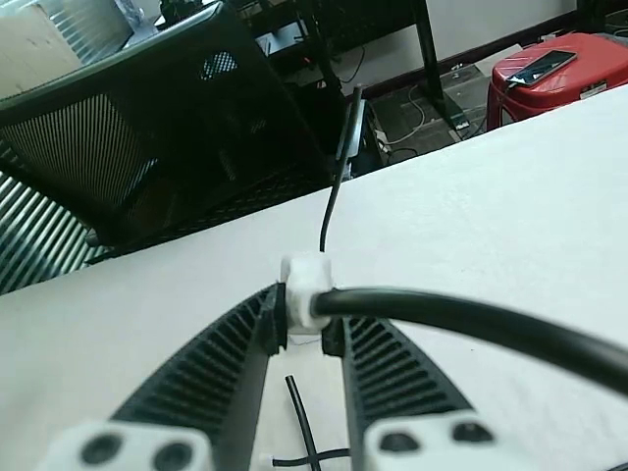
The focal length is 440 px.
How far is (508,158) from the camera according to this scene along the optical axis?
421mm

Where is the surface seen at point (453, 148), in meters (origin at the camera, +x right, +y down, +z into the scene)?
(0.136, -0.091, 0.461)

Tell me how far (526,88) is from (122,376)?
45.55 inches

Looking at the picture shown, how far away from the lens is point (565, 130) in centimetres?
42.5

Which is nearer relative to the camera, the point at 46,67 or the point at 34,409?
the point at 34,409

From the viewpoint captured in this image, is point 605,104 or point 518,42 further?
point 518,42

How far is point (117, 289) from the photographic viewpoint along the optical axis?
46.7 centimetres

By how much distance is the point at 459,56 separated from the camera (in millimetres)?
2138

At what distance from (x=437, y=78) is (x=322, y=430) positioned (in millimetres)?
1998

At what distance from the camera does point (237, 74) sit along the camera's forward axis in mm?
634

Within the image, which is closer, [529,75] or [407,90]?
[529,75]

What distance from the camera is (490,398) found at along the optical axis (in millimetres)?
262

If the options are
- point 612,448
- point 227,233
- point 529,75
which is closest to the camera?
point 612,448

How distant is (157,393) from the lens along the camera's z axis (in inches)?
3.50

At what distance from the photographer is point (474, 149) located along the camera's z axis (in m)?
0.448

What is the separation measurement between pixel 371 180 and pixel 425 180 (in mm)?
58

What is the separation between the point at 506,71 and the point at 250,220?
1058mm

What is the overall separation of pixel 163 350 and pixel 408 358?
1.070 feet

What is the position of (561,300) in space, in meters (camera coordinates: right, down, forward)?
(0.159, 0.043, 0.296)

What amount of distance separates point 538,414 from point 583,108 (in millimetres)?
328

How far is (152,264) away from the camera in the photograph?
1.581 ft

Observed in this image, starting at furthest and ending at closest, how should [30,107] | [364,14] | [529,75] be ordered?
[364,14], [529,75], [30,107]

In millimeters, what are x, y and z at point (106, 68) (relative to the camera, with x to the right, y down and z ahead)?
(-283, -219, 581)
